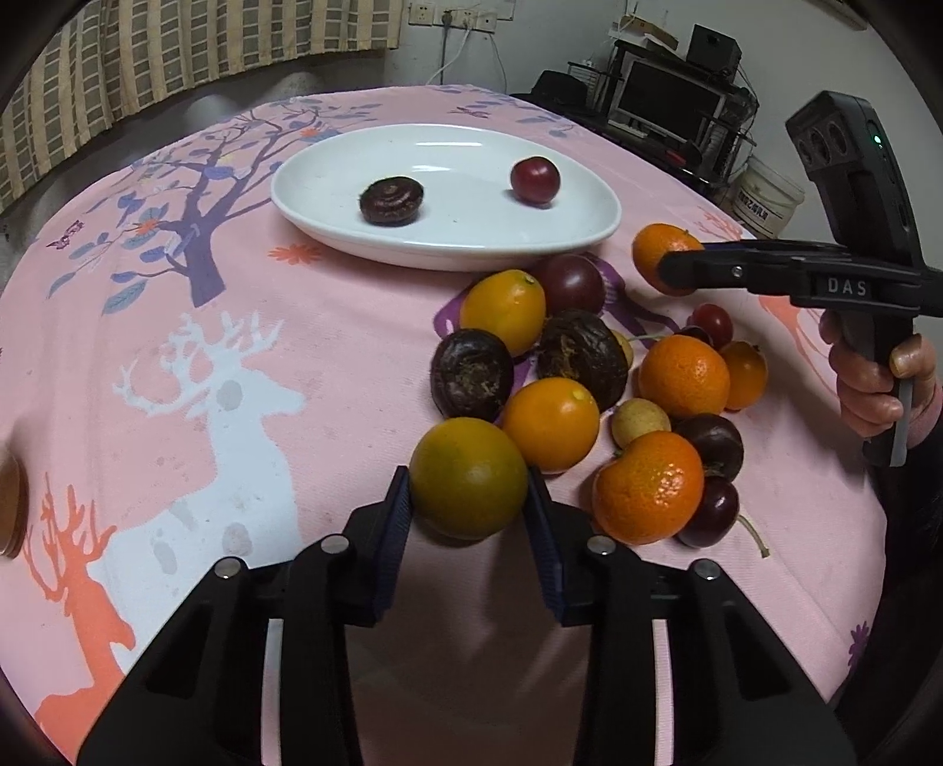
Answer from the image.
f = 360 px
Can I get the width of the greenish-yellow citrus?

3.5 cm

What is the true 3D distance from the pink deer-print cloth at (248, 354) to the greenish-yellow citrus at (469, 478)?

12.5 cm

